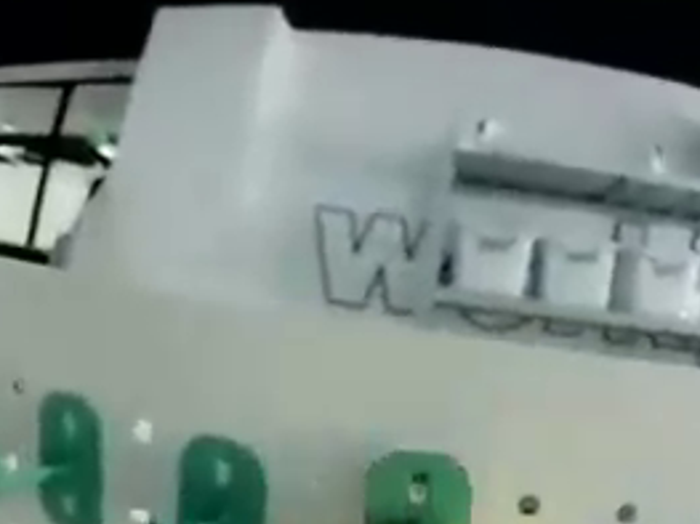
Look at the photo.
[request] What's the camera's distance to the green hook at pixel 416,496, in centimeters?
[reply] Estimated at 11.8 centimeters.
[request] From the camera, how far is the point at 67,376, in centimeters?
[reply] Estimated at 15.1 centimeters.
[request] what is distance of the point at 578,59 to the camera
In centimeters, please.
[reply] Maybe 259.6 centimeters.
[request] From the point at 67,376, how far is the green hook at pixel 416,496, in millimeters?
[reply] About 106 millimeters, straight-line.
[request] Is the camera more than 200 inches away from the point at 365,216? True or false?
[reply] False
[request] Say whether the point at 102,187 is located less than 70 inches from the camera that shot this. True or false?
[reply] False
